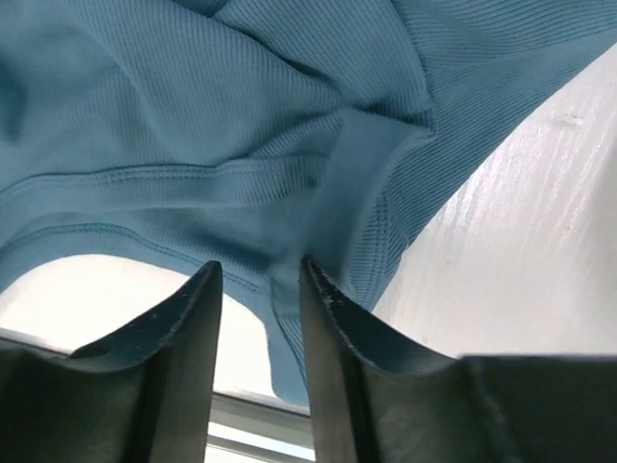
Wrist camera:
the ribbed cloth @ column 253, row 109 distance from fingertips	6cm
